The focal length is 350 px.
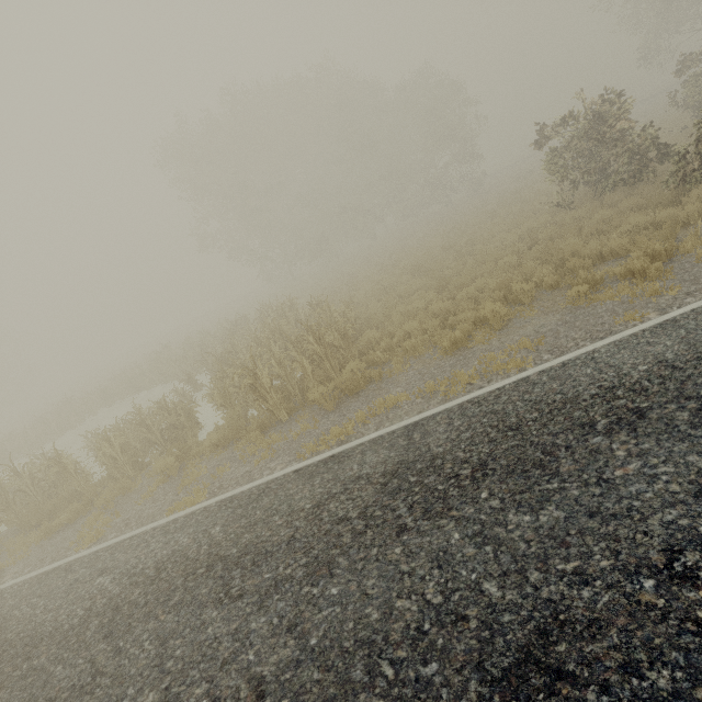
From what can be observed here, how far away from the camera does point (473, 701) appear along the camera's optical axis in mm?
2451

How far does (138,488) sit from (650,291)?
12.1 m

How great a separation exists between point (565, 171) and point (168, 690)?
1650 cm

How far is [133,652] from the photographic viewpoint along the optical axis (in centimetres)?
416

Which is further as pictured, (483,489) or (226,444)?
(226,444)

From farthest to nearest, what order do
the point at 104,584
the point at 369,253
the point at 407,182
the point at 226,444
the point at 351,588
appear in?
the point at 407,182 > the point at 369,253 > the point at 226,444 > the point at 104,584 > the point at 351,588

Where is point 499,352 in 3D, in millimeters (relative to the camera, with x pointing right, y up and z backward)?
(2916, -32, -6887)

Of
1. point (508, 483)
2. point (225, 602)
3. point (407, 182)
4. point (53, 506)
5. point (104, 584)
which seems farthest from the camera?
point (407, 182)

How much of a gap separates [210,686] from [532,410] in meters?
4.76

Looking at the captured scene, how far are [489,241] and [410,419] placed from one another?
11506mm

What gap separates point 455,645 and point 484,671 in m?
0.26

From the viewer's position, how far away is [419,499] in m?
4.28

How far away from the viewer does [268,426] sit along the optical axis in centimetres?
881

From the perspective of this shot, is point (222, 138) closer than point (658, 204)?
No

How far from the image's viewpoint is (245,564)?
15.2ft

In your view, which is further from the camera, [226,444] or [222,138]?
[222,138]

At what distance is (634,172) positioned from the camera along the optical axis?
1170 centimetres

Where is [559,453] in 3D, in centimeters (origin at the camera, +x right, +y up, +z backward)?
(236, -116, -396)

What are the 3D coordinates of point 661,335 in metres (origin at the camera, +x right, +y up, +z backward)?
(4.46, 0.23, -5.04)

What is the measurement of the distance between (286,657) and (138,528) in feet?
17.9

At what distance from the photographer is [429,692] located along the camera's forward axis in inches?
102

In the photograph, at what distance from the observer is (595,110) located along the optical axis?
38.6 ft
